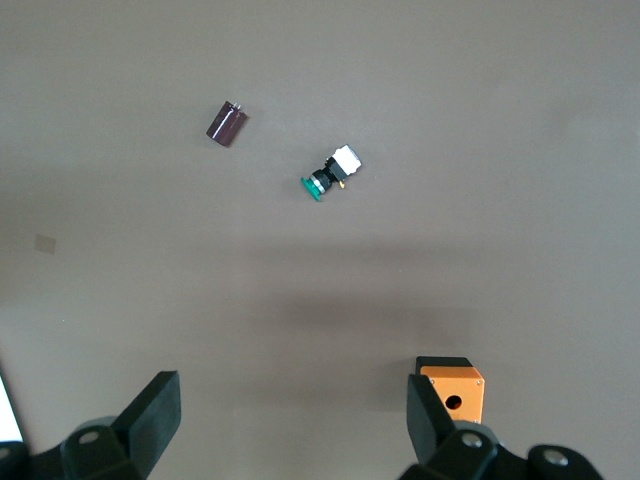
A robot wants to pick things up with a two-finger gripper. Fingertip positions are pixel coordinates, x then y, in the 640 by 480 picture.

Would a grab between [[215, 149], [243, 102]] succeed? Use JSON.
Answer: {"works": true}

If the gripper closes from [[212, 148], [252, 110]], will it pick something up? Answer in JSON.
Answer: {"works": true}

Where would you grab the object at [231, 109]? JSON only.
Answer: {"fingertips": [[212, 114], [244, 136]]}

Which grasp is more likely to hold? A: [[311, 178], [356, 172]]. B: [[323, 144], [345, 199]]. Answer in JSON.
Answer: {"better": "B", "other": "too_narrow"}

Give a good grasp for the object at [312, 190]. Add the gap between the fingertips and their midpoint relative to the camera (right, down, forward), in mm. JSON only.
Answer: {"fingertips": [[319, 157], [347, 193]], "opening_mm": 61, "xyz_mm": [15, -89, 522]}

